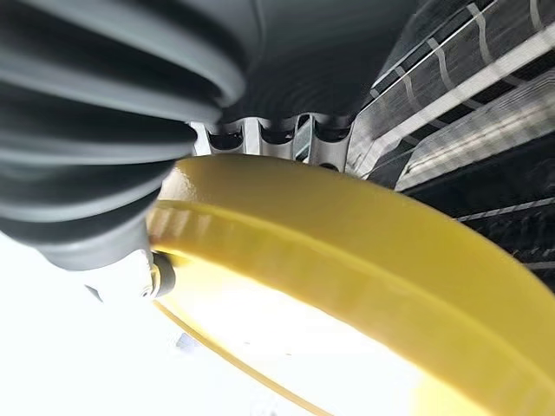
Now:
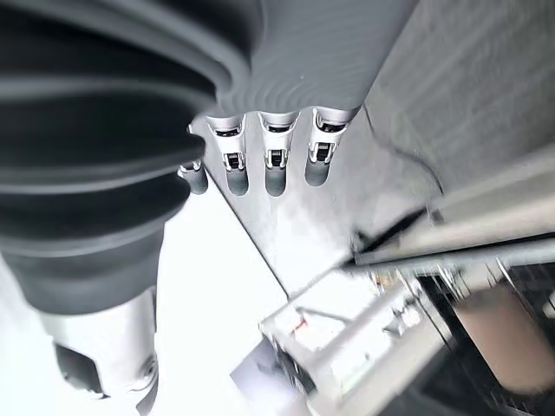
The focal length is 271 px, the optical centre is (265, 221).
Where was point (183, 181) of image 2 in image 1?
on the gripper
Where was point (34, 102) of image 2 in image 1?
on the gripper
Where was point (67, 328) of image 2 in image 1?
on the gripper
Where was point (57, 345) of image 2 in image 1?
on the gripper
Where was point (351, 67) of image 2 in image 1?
moved
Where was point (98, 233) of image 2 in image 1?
on the gripper
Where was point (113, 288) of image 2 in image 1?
on the gripper
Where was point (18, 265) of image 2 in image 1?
on the gripper
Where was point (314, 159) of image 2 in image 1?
moved
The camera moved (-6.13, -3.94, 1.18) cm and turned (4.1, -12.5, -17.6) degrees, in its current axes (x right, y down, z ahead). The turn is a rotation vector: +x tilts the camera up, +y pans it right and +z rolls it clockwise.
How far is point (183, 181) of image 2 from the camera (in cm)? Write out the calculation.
Same point in image 1: it moves with the camera, so can't triangulate
Depth: about 7.0 cm
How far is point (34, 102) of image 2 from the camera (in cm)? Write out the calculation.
Same point in image 1: it moves with the camera, so can't triangulate
Depth: about 4.1 cm
